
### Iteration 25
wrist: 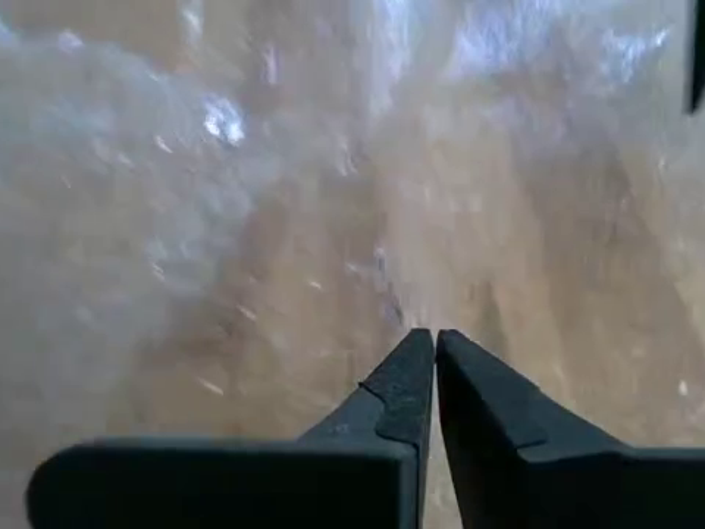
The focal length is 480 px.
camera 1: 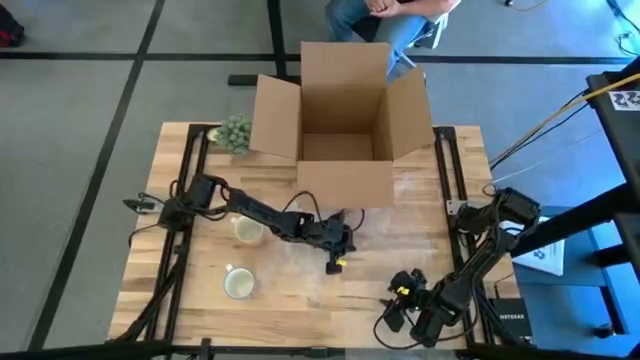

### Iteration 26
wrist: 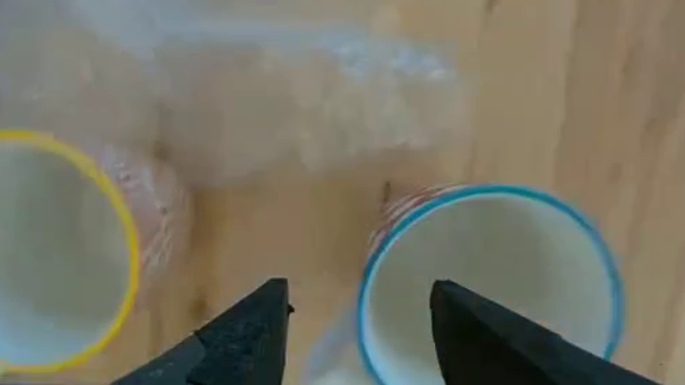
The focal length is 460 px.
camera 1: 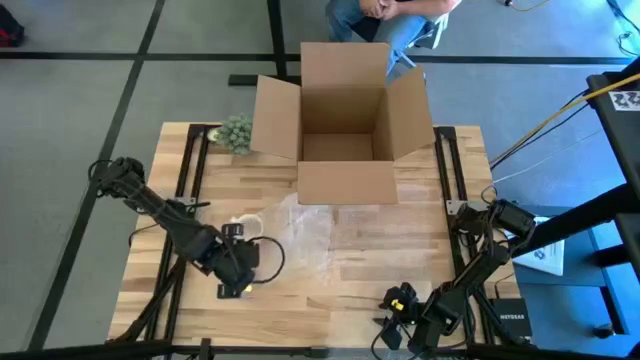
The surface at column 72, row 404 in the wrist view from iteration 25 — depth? The z-distance from the camera to the surface at column 72, row 404 in the wrist view from iteration 25 is 12.8 centimetres.
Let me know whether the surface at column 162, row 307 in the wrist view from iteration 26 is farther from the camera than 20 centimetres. yes
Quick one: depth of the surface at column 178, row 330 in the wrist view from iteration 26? The surface at column 178, row 330 in the wrist view from iteration 26 is at a depth of 24.5 centimetres.
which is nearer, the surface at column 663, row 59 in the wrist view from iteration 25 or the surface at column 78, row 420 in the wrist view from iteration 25 For the surface at column 663, row 59 in the wrist view from iteration 25 versus the surface at column 78, row 420 in the wrist view from iteration 25, closer to the camera is the surface at column 78, row 420 in the wrist view from iteration 25.
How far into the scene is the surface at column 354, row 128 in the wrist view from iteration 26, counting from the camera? Relative to the camera, the surface at column 354, row 128 in the wrist view from iteration 26 sits at a depth of 23.9 centimetres.
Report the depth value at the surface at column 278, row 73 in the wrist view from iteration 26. The surface at column 278, row 73 in the wrist view from iteration 26 lies at roughly 23.6 centimetres from the camera.
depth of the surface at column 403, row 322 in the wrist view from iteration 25 The depth of the surface at column 403, row 322 in the wrist view from iteration 25 is 14.0 centimetres.
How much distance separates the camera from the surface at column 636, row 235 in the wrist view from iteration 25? The surface at column 636, row 235 in the wrist view from iteration 25 is at a depth of 15.5 centimetres.
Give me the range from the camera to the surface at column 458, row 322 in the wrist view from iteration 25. From where the picture was taken, the surface at column 458, row 322 in the wrist view from iteration 25 is about 14.0 centimetres away.
